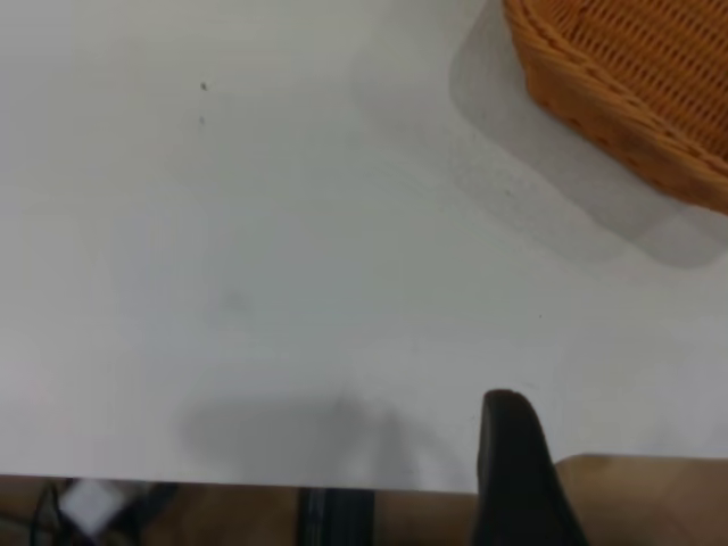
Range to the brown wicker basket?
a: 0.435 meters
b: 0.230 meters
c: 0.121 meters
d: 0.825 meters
a

